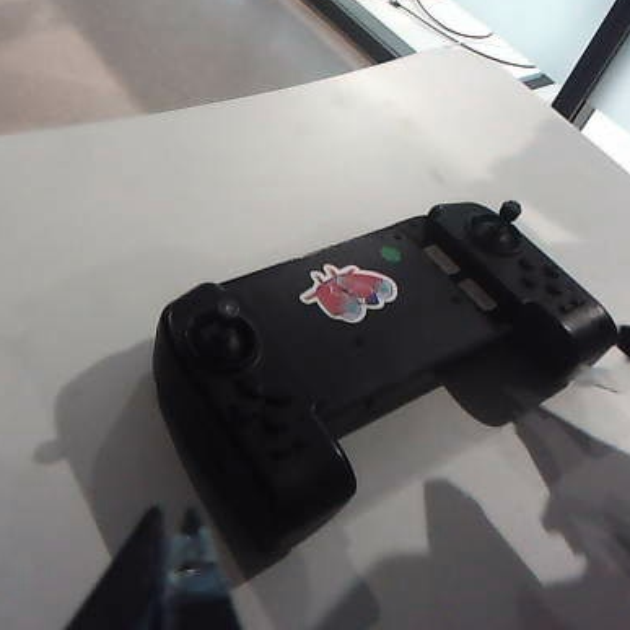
How far forward must the end effector still travel before its fingertips come level with the pinkish sticker located at <349, 290>?
A) 23cm
B) 12cm

A) 23cm

How far left or right of the fingertips is the pinkish sticker located at <349, 290>?
A) left 6cm
B) right 6cm

B) right 6cm

